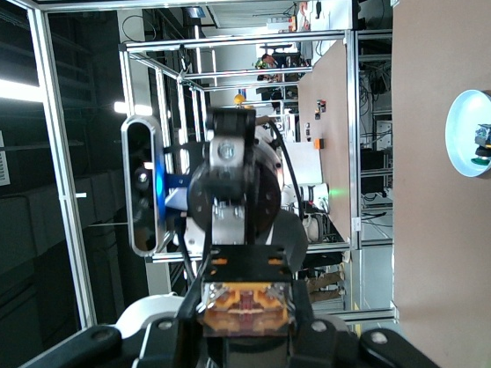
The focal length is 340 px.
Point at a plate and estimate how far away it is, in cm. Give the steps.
Pixel: (475, 108)
Endpoints: (475, 90), (475, 176)
Apparent size = 176 - 90 = 86 px
Real size: about 18.0 cm
Depth = focal length * real size / apparent size = 340 * 18.0 / 86 = 71.2 cm
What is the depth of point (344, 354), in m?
0.11
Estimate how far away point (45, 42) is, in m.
1.09
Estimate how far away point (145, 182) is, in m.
0.26
